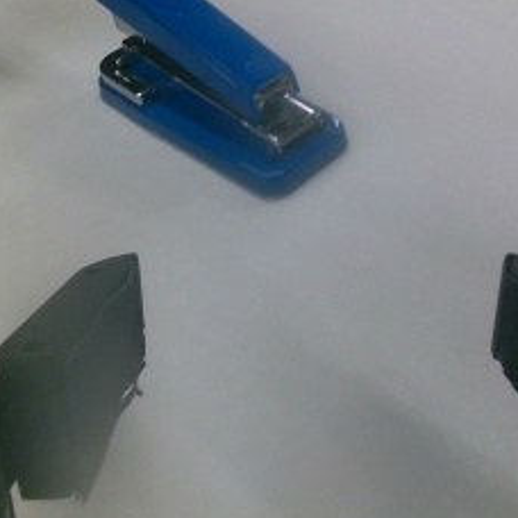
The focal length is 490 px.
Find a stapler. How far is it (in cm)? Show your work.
Location: (196, 80)
Edge pixels: (164, 136), (245, 29)
Size in pixels = sqrt((245 - 164)**2 + (136 - 29)**2) = 134 px
Actual size ~ 5.8 cm
Depth = focal length * actual size / size in pixels = 490 * 5.8 / 134 = 21.2 cm
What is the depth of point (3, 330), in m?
0.170
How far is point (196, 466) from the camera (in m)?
0.135
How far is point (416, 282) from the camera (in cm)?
16.5
